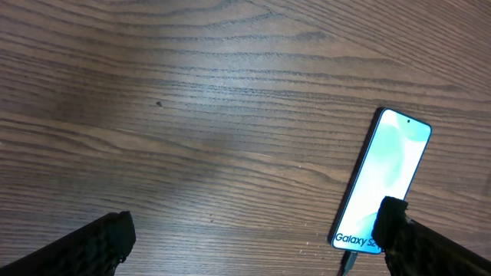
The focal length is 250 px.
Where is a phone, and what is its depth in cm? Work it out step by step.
Pixel: (397, 136)
Edge pixels: (352, 250), (406, 115)
Size in pixels = √((406 − 352)² + (250 − 115)²) = 145 px
Real size ≈ 15.5 cm
Distance from the camera = focal length × real size / size in pixels = 250 × 15.5 / 145 = 26.7 cm
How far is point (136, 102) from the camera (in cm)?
18.7
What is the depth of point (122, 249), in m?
0.091
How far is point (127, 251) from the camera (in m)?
0.094
